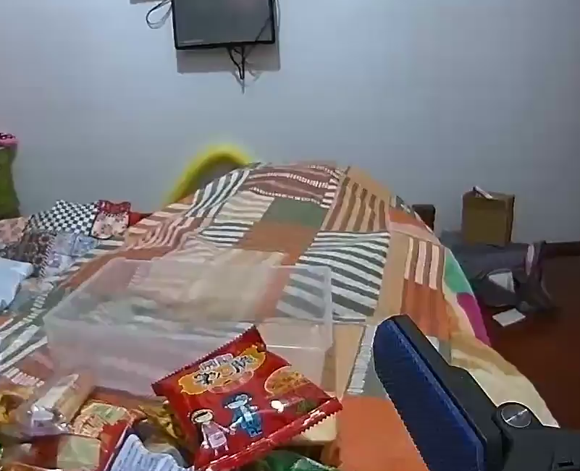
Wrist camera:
> which of the red bag @ (240,397) and the spot at pixel (367,82) does the camera see from farther away
Return JSON.
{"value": "spot at pixel (367,82)"}
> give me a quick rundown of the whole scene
A clear plastic bin sits on a bed or similar surface covered with a colorful patchwork cloth, with a pile of snack packets in front of it. A dark screen is mounted on the pale wall behind, and a cardboard box stands off to the right. Part of a blue and black gripper shows at the lower right.
> Tell me how far into the scene the spot at pixel (154,27) sits, measured from the camera. I need it in m. Return JSON.
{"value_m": 1.60}
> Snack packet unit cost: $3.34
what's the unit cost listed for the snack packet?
The snack packet's unit cost is listed as $3.34.
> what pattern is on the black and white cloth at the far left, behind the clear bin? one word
Checkered
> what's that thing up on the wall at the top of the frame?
a wall-mounted dark screen
> The spot at pixel (57,78) or the spot at pixel (552,245), which one's closer? Return JSON.
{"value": "spot at pixel (57,78)"}
> From where the camera stands, is the spot at pixel (14,273) or the spot at pixel (200,340) closer? Return JSON.
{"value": "spot at pixel (200,340)"}
